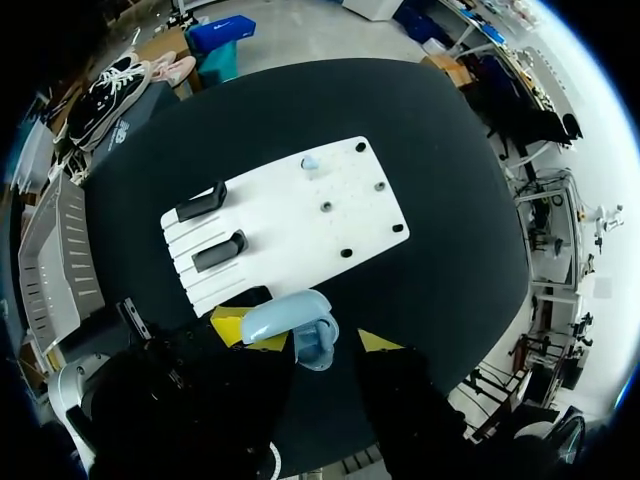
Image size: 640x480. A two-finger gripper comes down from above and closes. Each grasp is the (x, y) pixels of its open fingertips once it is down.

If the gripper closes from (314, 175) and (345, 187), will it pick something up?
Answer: No

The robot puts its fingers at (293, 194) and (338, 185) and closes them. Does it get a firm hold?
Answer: No

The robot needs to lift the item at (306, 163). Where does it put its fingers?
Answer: [[292, 165], [323, 175]]

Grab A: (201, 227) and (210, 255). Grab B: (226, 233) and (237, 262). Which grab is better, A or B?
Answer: B

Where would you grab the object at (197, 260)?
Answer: [[216, 235], [231, 269]]

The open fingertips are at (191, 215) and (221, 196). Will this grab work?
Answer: No

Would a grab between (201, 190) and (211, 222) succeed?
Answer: Yes

